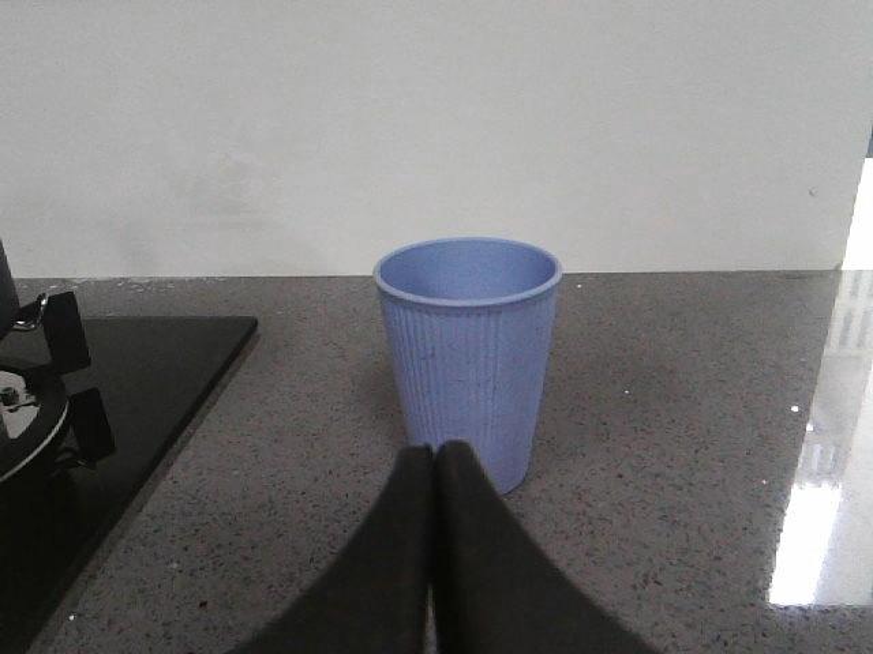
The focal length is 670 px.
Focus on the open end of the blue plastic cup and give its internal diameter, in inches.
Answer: 3.1 inches
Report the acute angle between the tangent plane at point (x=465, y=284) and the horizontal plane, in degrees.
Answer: 75 degrees
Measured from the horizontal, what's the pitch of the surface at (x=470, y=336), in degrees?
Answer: 84 degrees
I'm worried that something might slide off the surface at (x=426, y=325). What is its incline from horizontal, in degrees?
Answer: 84 degrees
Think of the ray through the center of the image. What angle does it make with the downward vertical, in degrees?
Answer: 64 degrees
